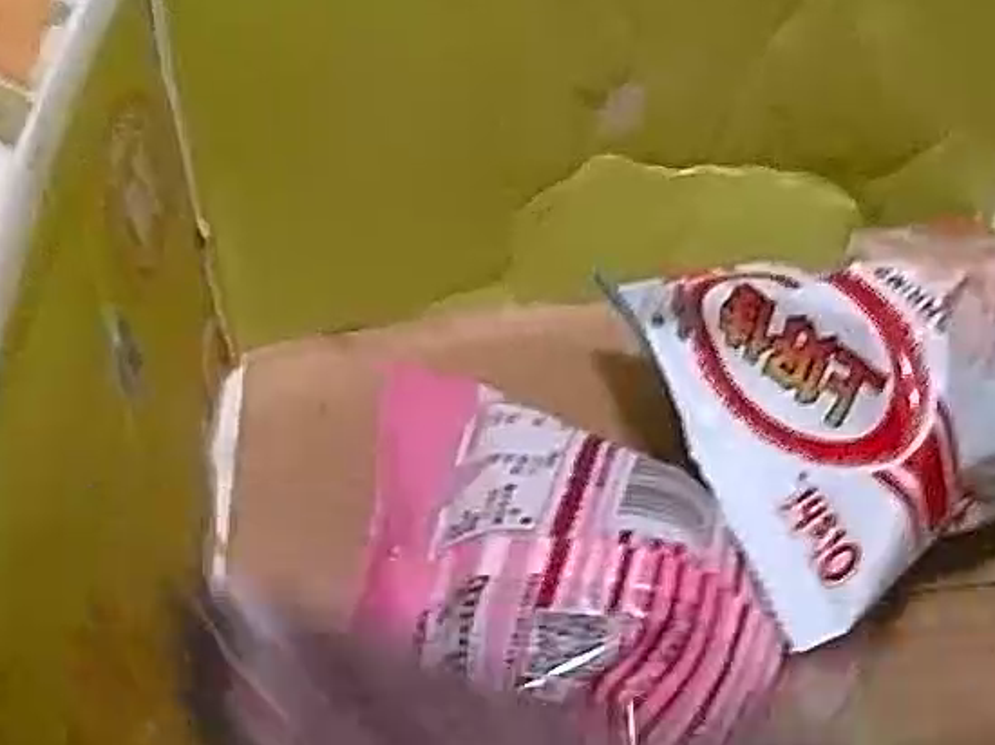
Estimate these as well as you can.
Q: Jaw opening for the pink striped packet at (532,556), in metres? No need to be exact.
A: Roughly 0.05 m.
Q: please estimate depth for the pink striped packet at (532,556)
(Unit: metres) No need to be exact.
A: Close to 0.20 m.
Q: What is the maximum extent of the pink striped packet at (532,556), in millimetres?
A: around 83 mm
